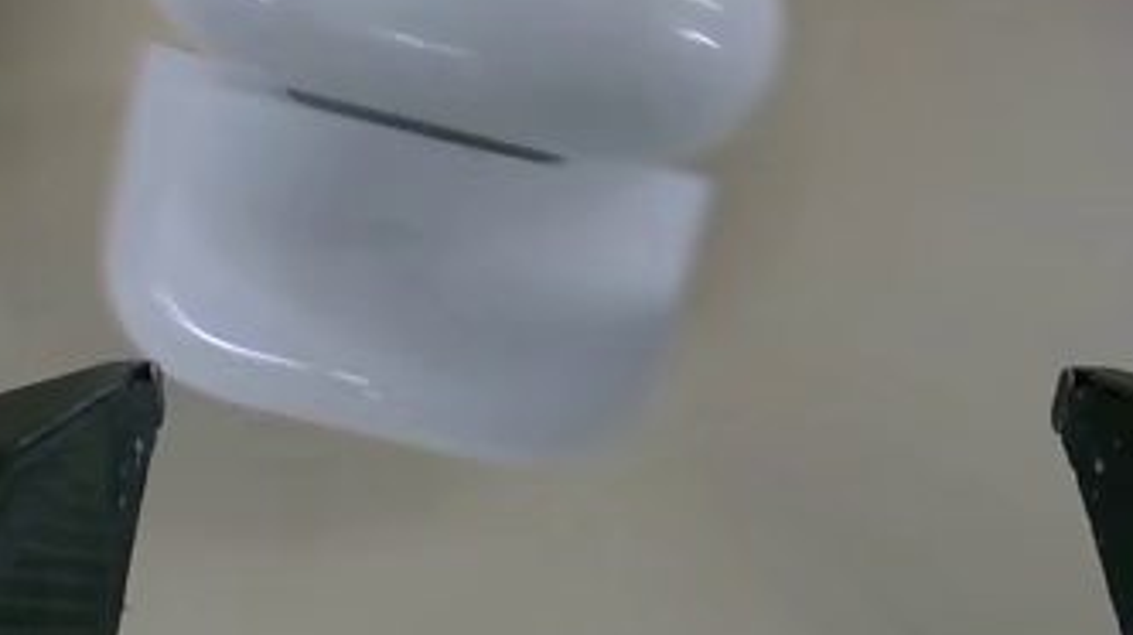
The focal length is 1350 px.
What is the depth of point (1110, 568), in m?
0.096
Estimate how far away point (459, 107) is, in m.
0.107
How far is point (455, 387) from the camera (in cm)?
11.1
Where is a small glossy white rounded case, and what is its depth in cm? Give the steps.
Position in the image: (407, 216)
Opposite edges: (143, 67), (704, 217)
Size in the image = sqrt((704 - 143)^2 + (217 - 67)^2) = 581 px
True size: about 4.8 cm
Depth = focal length * true size / size in the image = 1350 * 4.8 / 581 = 11.2 cm
